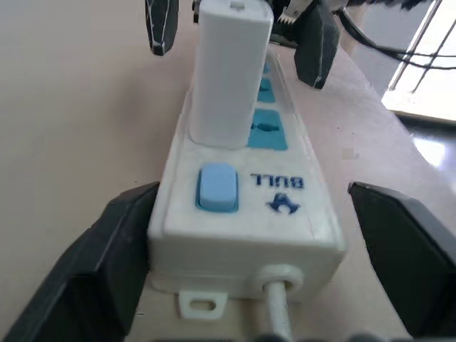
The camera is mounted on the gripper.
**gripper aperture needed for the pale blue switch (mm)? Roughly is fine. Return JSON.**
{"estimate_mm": 13}

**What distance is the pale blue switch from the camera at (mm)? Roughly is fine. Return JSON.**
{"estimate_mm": 87}

